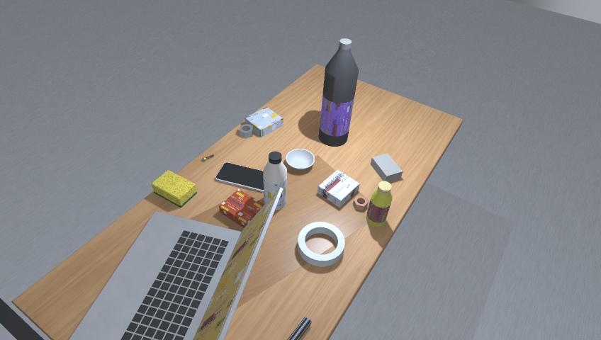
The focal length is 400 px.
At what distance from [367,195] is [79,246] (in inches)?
62.36

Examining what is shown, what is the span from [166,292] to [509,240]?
1.882m

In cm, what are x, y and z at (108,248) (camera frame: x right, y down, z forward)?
(-43.2, 17.8, 91.0)

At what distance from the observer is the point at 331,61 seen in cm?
103.7

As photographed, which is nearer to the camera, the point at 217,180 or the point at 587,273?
the point at 217,180

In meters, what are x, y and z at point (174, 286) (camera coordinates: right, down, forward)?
(-0.261, 0.242, 0.838)

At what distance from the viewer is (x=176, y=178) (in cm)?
102.5

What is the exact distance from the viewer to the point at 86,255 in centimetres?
89.6

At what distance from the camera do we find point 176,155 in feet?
8.068

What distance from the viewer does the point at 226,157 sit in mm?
1138

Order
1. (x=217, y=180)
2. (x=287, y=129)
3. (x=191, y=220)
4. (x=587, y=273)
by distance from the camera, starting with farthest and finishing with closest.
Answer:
(x=587, y=273) → (x=287, y=129) → (x=217, y=180) → (x=191, y=220)

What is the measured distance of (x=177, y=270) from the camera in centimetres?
86.5

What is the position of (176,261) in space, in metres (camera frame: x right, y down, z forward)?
(-0.269, 0.200, 0.879)

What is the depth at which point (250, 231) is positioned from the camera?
0.828m

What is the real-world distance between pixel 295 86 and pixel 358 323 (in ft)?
3.471

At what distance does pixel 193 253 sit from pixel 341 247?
331 millimetres

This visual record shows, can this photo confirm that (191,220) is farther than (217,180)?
No

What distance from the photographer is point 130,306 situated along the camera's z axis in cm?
80.4

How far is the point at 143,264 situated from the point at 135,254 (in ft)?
0.115

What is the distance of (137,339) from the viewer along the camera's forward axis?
2.487 ft

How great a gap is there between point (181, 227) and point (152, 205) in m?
0.117

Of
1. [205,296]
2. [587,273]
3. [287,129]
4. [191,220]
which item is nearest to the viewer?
[205,296]
